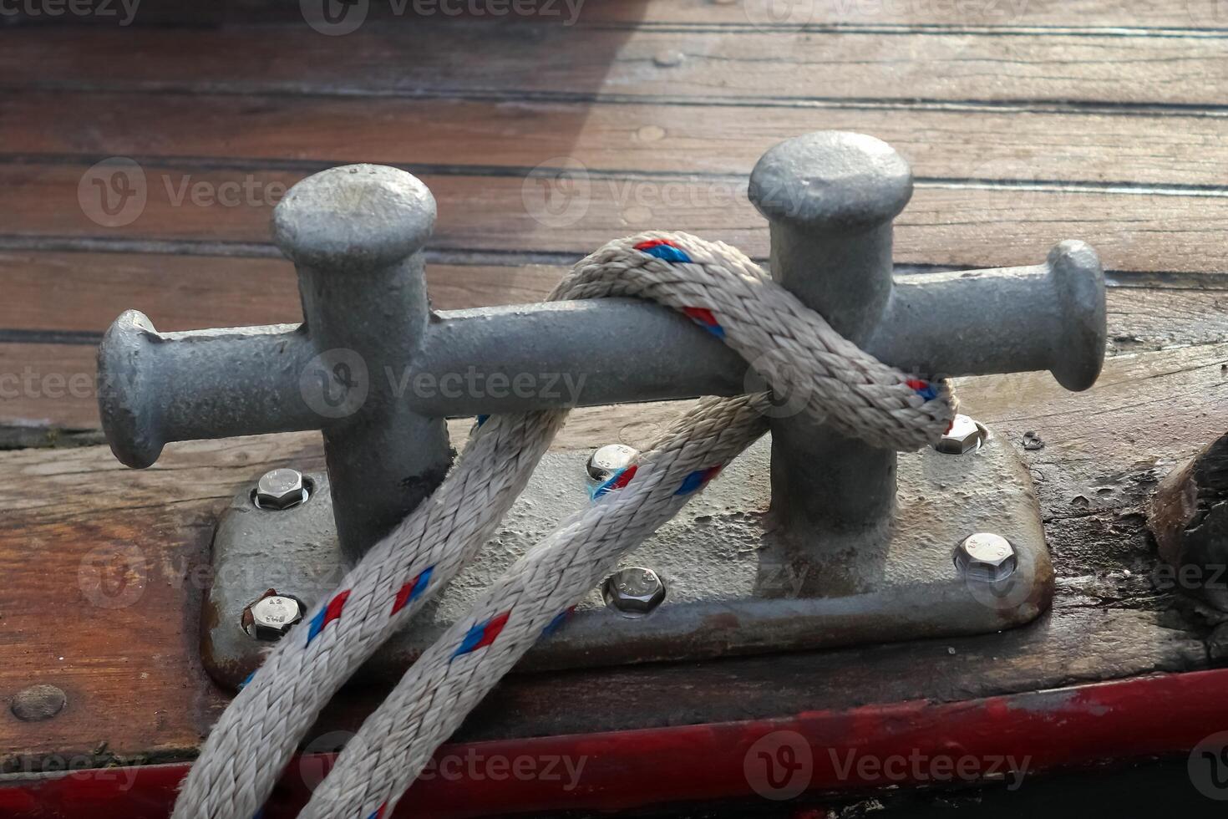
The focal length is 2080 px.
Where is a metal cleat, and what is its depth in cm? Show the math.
Pixel: (504, 360)
Opposite edges: (99, 404), (1087, 382)
Size in pixels = √((1087 - 99)² + (404 - 382)²) = 988 px
Actual size ≈ 35.0 cm
Depth = focal length × actual size / size in pixels = 2080 × 35.0 / 988 = 73.7 cm
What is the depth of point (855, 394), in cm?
72.2
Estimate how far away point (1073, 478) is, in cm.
84.7
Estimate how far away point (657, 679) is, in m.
0.773
